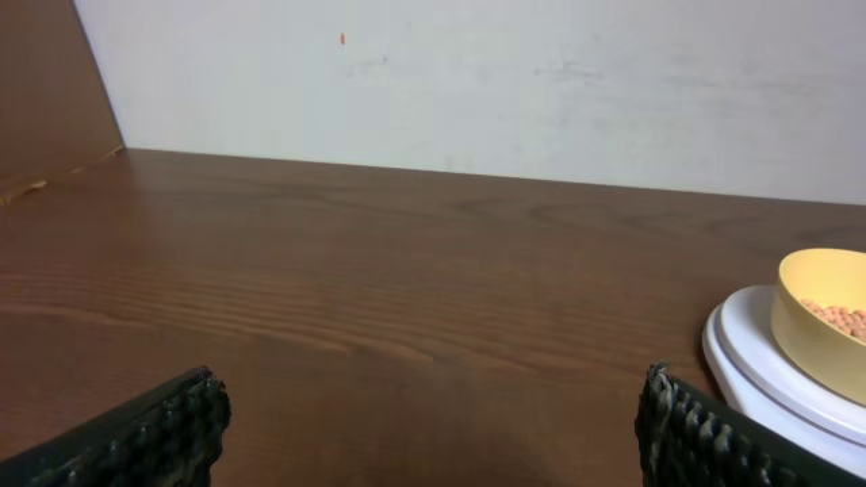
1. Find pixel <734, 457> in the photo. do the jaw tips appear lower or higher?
Higher
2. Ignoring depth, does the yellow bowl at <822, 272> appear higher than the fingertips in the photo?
Yes
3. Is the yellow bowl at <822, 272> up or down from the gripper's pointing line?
Down
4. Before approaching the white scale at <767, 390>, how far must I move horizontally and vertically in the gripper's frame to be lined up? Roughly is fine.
Right 8 in, down 5 in
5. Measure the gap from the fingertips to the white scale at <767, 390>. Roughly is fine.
Approx. 11 in
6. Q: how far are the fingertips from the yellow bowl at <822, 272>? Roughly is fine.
Approx. 14 in
